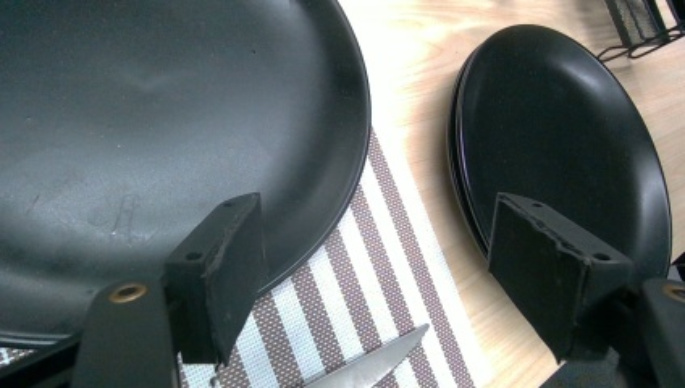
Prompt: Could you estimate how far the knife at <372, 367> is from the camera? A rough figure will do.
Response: 18 cm.

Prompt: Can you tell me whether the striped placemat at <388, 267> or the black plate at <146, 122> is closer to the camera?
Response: The black plate.

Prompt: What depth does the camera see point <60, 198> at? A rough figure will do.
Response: 14 cm.

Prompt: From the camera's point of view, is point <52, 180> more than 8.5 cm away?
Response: Yes.

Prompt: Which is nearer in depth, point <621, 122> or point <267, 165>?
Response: Point <267, 165>.

